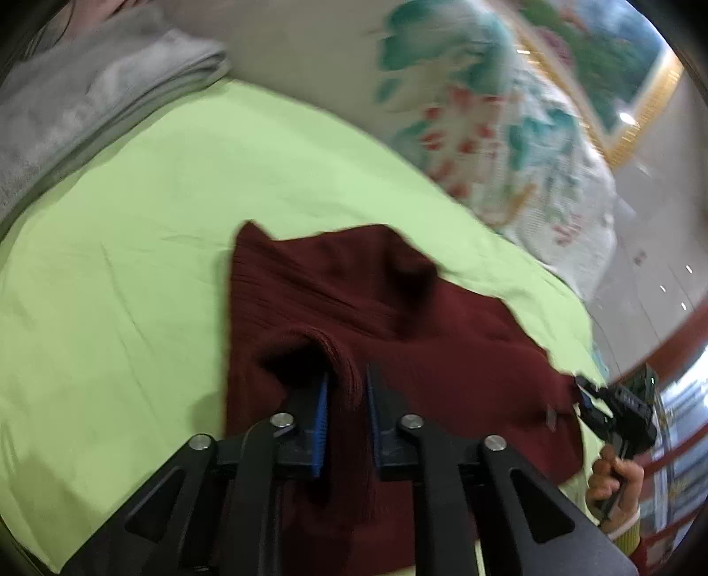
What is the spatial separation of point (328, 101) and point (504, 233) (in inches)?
18.15

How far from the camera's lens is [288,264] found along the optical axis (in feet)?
0.574

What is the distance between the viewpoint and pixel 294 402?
0.086 meters

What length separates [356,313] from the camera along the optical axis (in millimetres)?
182

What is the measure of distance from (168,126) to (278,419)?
0.296 meters

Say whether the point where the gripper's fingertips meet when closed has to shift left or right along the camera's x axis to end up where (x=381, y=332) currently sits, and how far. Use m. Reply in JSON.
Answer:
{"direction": "right", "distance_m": 0.024}

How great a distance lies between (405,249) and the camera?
0.231 m

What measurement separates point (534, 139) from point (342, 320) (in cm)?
55.2

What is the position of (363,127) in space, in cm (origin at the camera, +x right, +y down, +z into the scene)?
(2.7, -27.6, 37.8)

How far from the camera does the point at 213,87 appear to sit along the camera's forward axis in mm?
255

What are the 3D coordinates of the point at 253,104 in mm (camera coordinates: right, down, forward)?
(-123, -254, 277)

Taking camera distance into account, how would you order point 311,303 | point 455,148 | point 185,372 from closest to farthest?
point 185,372
point 311,303
point 455,148

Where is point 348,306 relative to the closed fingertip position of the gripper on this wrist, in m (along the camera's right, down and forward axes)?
(0.001, -0.030, 0.050)

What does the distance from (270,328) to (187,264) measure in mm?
74

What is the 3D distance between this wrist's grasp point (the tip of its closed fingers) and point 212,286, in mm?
104

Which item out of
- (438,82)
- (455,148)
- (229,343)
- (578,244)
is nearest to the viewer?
(229,343)

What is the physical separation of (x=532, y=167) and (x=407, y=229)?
38.7 centimetres

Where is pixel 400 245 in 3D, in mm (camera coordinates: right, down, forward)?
(46, -47, 233)

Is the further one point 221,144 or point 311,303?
point 221,144

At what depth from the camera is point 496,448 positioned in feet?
0.203

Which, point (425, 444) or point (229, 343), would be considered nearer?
point (425, 444)

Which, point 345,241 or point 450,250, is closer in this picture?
point 345,241

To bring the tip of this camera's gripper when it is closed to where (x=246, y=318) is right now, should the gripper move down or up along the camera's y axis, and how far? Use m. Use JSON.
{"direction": "up", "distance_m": 0.023}

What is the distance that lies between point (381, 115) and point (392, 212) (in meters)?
0.188

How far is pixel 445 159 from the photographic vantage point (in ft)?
1.387

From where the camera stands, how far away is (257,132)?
0.257 m

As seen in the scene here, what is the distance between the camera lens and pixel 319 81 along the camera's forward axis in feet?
1.027
